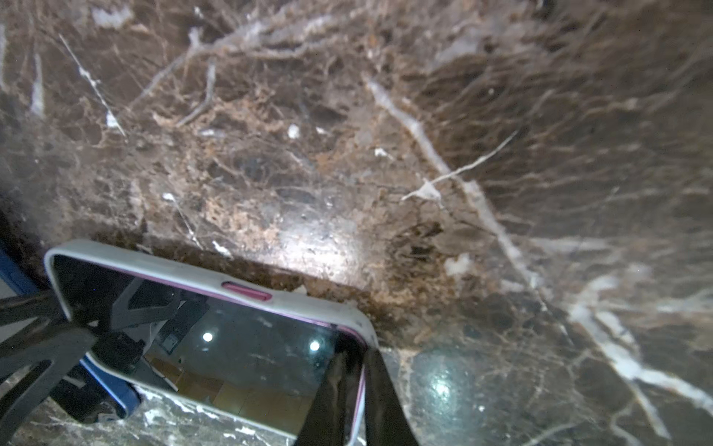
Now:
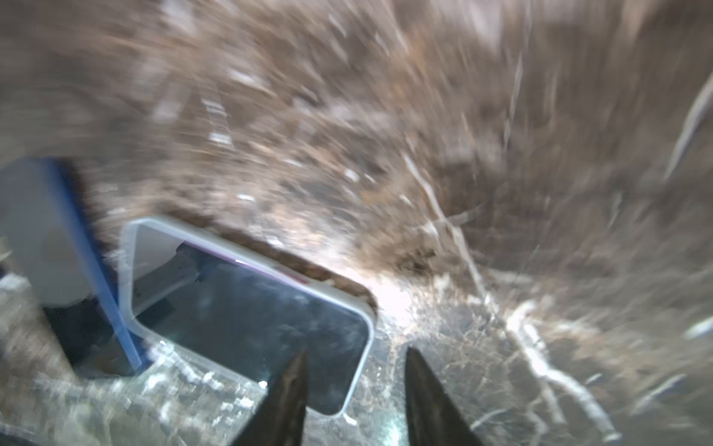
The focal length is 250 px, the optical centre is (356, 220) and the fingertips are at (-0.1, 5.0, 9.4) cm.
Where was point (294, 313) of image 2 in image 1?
[261, 338]
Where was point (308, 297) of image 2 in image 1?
[272, 317]
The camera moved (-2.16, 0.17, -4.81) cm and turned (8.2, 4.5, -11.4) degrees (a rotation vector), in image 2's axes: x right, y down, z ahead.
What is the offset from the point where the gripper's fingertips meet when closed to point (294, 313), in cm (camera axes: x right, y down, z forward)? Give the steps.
Same point in image 1: (261, 338)
Lens distortion: small
With the camera's turn undone = (261, 338) rotated by (-8.2, -4.5, 11.4) degrees = (201, 364)
Disparity in x = 201 - 294 = -93 px
Pixels from centre = 201 - 356 = -155 px
Depth = (focal length · move right - pixels from centre · move ahead) / disparity = (250 · (-2.16) - (-155) · (-4.81)) / (-93) = (-540 - 745.55) / (-93) = -1285.55 / (-93) = 13.8 cm
Right of the camera ≈ -3.5 cm
Down from the camera ≈ 4.8 cm
From the fingertips = (right, down, depth) - fingertips = (-3.5, 4.8, 13.8) - (-0.1, 5.0, 9.4) = (-3.4, -0.2, 4.4) cm
Between the fingers? no
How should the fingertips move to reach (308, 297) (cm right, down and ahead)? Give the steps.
Same point in image 1: (272, 317)
Lens distortion: small
With the camera's turn undone = (272, 317) rotated by (-8.2, -4.5, 11.4) degrees = (220, 342)
Disparity in x = 220 - 308 = -88 px
Pixels from centre = 220 - 356 = -136 px
Depth = (focal length · move right - pixels from centre · move ahead) / disparity = (250 · (-2.16) - (-136) · (-4.81)) / (-88) = (-540 - 654.16) / (-88) = -1194.16 / (-88) = 13.6 cm
Right of the camera ≈ -2.6 cm
Down from the camera ≈ 3.9 cm
From the fingertips = (right, down, depth) - fingertips = (-2.6, 3.9, 13.6) - (-0.1, 5.0, 9.4) = (-2.5, -1.1, 4.2) cm
Between the fingers? no
